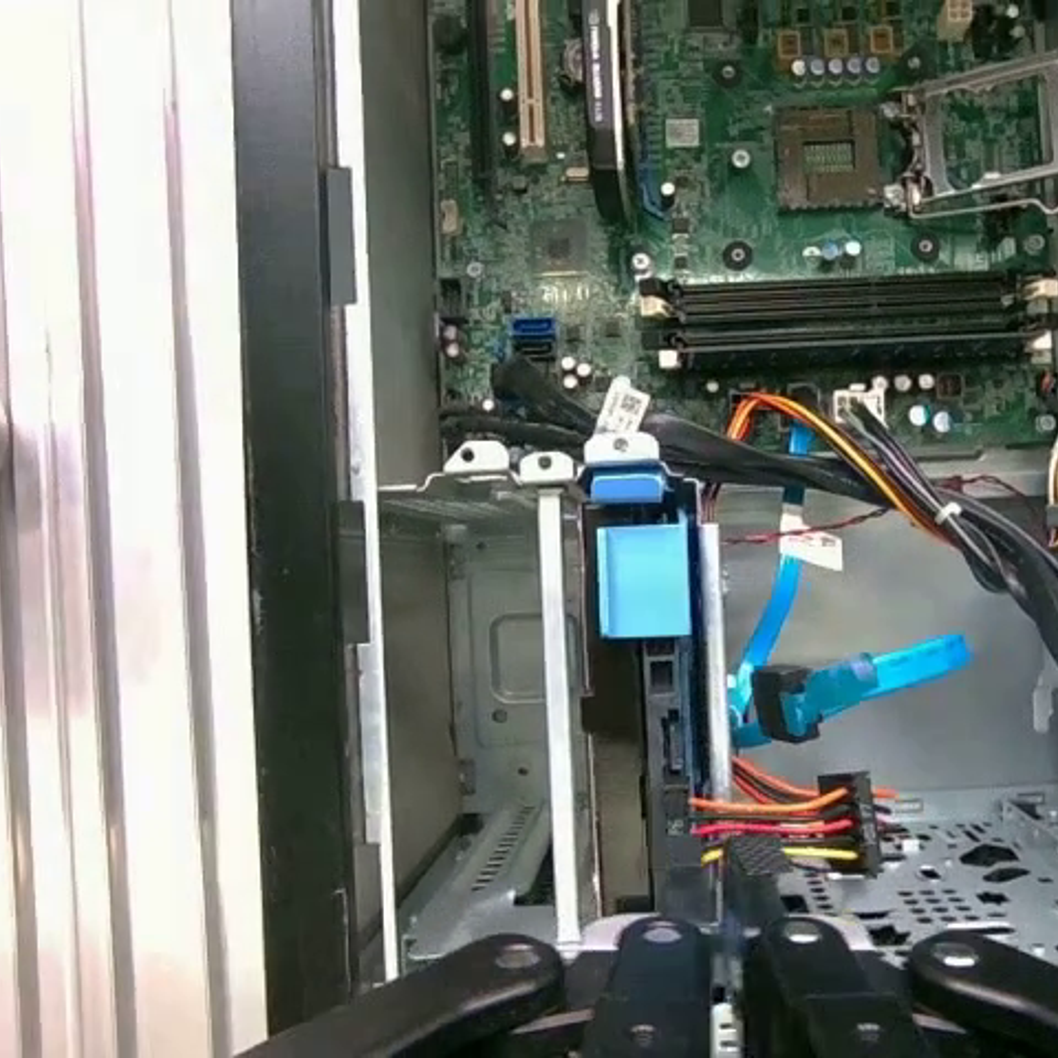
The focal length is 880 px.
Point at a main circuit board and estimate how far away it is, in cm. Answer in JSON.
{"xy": [741, 208], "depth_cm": 34.9}
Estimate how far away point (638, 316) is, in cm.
34.7
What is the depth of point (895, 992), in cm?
10.6
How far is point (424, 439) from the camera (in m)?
0.314
